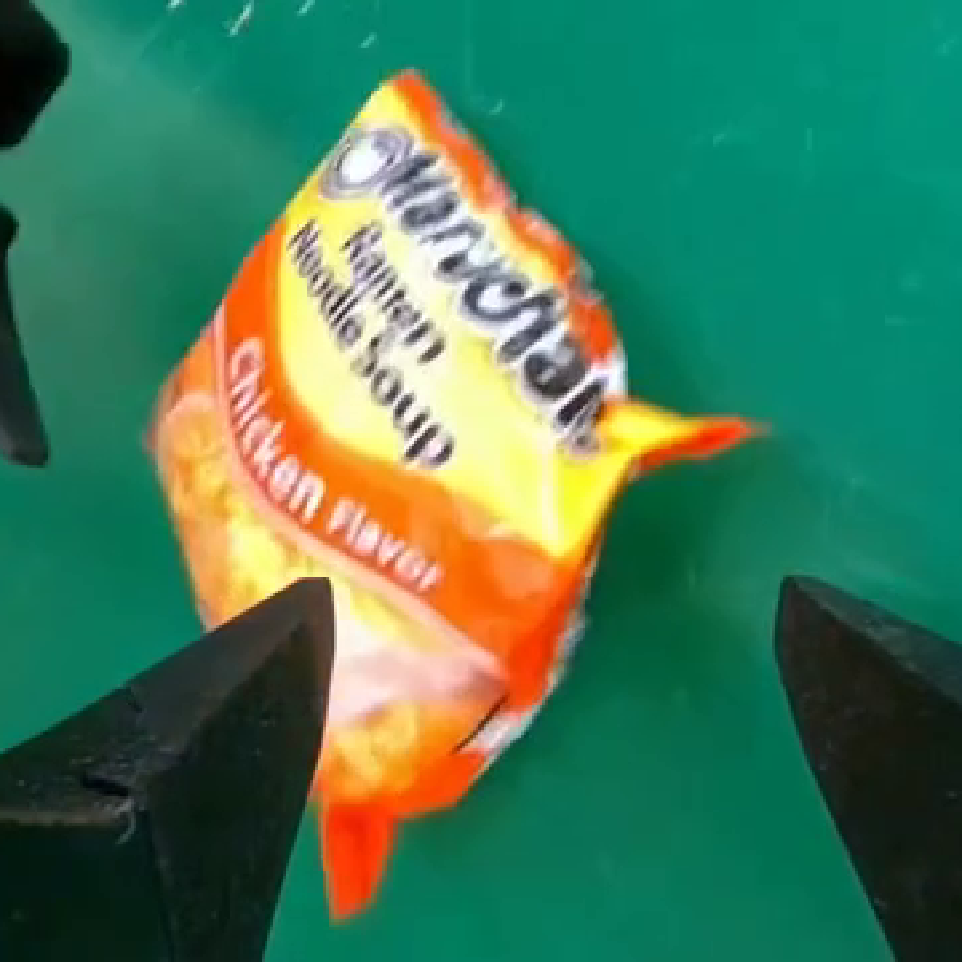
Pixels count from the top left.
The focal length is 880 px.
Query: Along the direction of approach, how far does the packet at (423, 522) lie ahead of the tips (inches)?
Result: around 1.3 in
